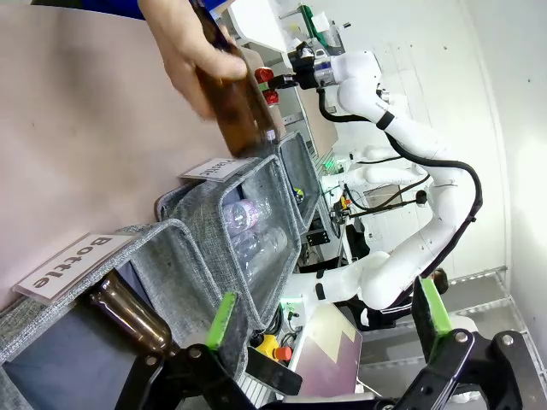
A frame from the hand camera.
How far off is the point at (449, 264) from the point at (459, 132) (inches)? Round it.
63 inches.
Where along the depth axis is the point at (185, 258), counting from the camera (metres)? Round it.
0.35 metres.
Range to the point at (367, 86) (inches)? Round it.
28 inches.
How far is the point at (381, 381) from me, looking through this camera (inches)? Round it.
109 inches.
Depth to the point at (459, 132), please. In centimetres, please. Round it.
285 centimetres.
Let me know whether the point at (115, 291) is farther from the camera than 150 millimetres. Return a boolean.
True
